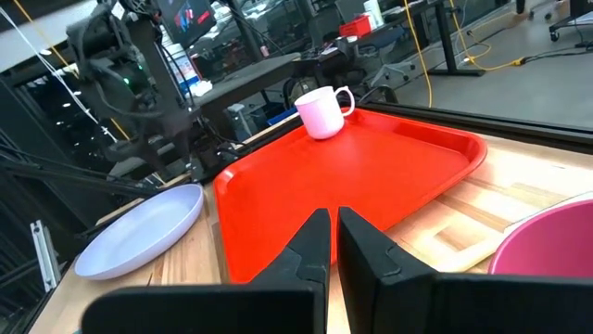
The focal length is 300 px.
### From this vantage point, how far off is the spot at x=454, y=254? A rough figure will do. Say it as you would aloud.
Two hundred seventy-six millimetres

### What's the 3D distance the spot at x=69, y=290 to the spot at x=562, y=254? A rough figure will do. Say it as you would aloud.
Seven hundred fourteen millimetres

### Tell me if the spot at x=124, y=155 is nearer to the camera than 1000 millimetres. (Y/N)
Y

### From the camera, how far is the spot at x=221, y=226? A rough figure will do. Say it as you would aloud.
Four hundred fifty-nine millimetres

